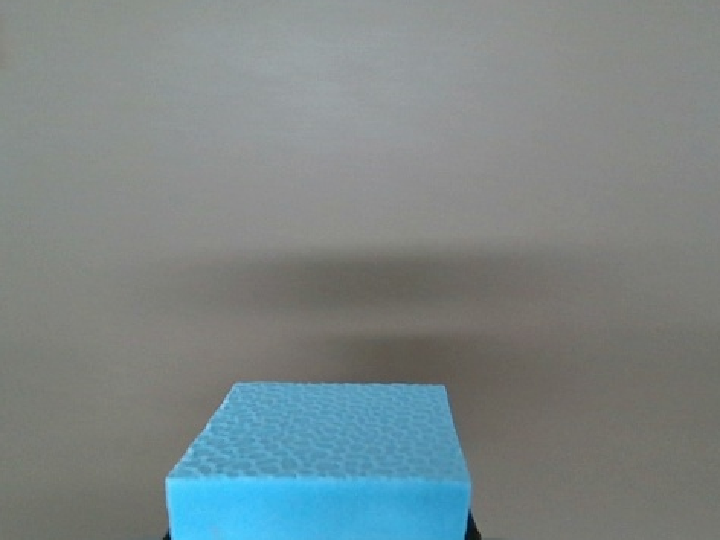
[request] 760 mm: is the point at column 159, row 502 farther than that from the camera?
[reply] No.
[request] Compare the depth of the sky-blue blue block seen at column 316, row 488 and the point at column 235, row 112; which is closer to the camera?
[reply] the sky-blue blue block seen at column 316, row 488
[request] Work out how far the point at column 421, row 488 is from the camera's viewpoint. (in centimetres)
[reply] Depth: 11.6 cm.
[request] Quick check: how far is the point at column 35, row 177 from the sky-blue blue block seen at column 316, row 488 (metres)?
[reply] Estimated: 0.263 m.
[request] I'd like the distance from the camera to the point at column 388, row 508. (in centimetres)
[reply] Approximately 11.6 cm.
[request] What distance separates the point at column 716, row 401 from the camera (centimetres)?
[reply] Approximately 32.7 cm.
